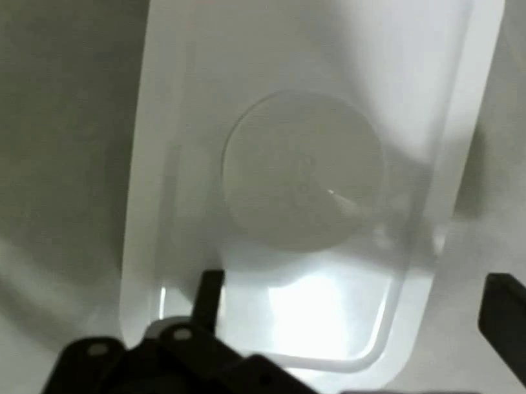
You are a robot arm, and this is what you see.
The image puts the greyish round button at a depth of 17.7 centimetres.
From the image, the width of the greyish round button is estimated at 6.3 centimetres.
